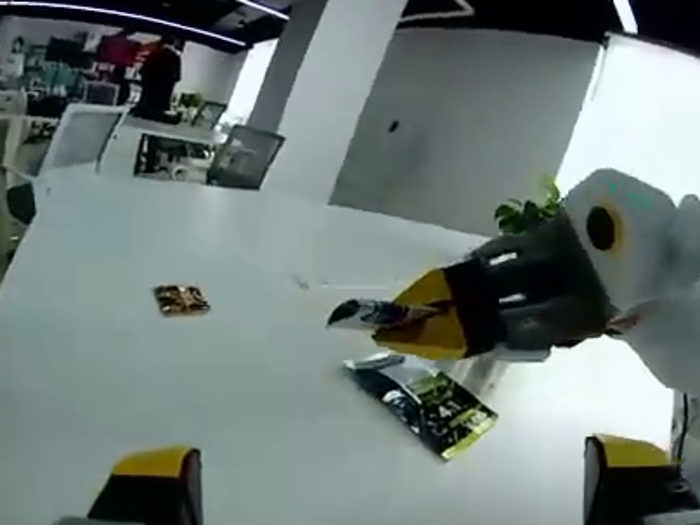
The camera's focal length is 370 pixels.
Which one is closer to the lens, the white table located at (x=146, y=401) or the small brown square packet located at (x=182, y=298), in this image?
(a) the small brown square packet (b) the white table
(b)

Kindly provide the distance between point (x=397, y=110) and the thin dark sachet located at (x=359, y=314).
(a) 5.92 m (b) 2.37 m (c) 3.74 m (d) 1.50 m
(c)

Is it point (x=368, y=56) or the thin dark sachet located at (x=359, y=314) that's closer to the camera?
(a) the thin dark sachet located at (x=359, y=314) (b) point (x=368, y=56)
(a)

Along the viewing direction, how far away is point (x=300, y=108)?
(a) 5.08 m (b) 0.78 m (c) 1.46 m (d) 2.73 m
(d)

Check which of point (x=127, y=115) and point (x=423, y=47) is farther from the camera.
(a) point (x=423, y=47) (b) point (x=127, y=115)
(a)

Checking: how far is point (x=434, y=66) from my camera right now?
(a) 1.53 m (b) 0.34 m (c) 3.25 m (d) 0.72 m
(c)

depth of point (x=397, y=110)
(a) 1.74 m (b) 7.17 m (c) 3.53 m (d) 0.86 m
(c)

